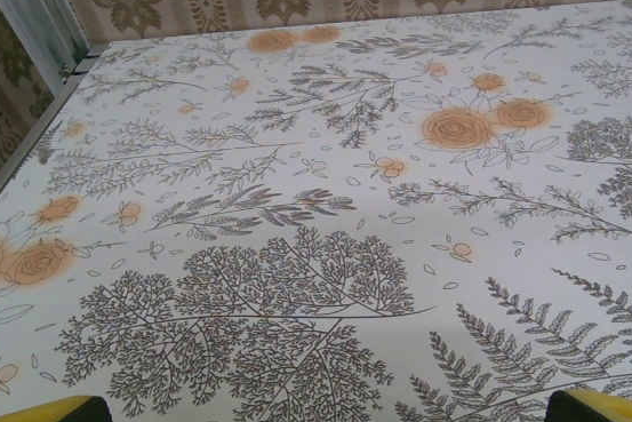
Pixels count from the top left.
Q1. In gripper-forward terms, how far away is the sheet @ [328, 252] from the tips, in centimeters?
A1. The sheet @ [328, 252]: 12.2 centimetres.

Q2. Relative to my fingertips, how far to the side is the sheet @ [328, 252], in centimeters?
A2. Maybe 0.3 centimetres right.

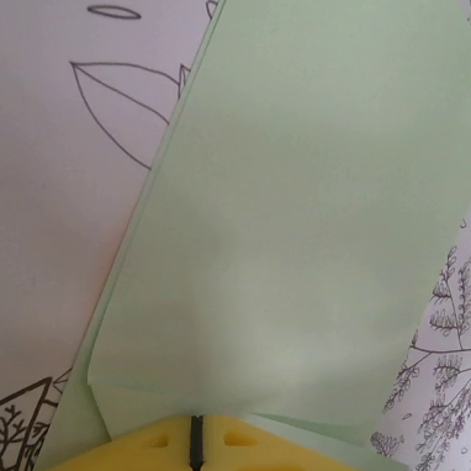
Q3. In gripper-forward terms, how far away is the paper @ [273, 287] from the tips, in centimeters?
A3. The paper @ [273, 287]: 1.6 centimetres.

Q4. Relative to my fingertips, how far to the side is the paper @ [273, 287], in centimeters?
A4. Maybe 1.6 centimetres right.

